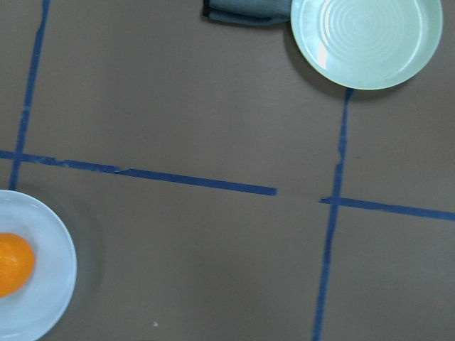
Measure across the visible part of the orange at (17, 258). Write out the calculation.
Physical size ~ 6.3 cm
Opposite edges: (17, 235), (17, 290)
Size in the image = 290 - 235 = 55 px
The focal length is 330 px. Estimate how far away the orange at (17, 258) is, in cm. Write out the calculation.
Depth = focal length * physical size / size in the image = 330 * 6.3 / 55 = 37.8 cm
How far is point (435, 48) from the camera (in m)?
0.406
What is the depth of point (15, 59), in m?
0.416
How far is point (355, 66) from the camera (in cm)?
41.2
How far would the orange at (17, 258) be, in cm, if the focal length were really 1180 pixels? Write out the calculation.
Depth = focal length * physical size / size in the image = 1180 * 6.3 / 55 = 135.2 cm
